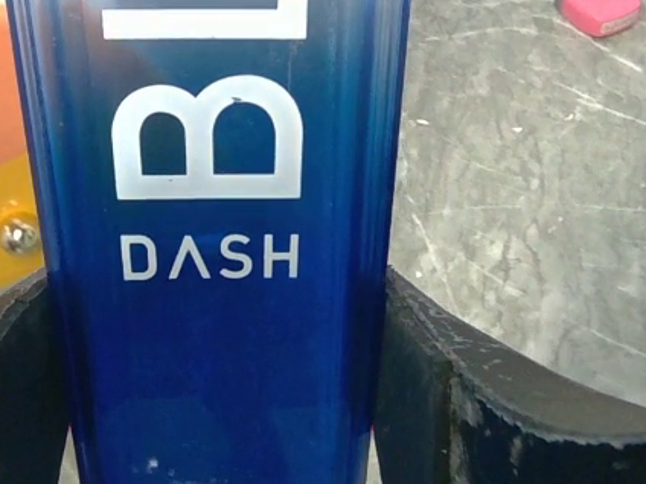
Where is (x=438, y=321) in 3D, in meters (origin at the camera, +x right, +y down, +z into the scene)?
(0.018, 0.013, 0.110)

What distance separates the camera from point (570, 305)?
40.2 cm

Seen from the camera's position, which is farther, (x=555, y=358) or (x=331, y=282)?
(x=555, y=358)

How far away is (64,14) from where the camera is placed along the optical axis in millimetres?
93

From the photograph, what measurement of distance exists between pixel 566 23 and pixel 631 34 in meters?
0.047

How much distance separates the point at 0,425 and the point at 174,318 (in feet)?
0.109

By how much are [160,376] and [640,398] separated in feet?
1.053

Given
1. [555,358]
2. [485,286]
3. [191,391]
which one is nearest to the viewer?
[191,391]

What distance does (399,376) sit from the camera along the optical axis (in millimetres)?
117

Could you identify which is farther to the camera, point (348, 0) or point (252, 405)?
point (252, 405)

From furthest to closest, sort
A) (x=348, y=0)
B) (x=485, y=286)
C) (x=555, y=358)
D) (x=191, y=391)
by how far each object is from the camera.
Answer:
(x=485, y=286)
(x=555, y=358)
(x=191, y=391)
(x=348, y=0)

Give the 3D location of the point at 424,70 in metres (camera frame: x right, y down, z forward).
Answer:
(0.079, -0.136, 0.524)

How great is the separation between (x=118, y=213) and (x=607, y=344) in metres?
0.343

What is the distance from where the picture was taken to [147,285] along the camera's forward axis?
11.3 cm

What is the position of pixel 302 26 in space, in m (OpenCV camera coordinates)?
(-0.003, -0.033, 0.099)

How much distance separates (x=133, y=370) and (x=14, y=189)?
0.237 m

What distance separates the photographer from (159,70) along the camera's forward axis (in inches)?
3.88

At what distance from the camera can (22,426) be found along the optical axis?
0.104 m

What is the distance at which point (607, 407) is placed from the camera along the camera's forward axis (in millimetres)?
78

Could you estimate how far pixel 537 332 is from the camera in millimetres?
396

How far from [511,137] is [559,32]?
0.112 metres

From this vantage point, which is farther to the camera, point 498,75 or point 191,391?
point 498,75

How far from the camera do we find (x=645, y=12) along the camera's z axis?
51.2 centimetres
